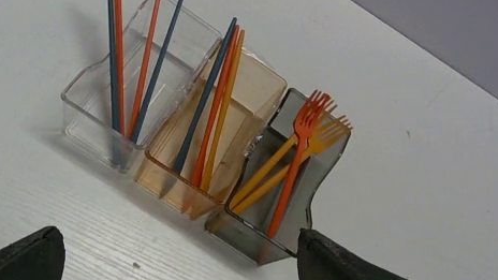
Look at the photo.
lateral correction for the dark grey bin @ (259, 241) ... Right.
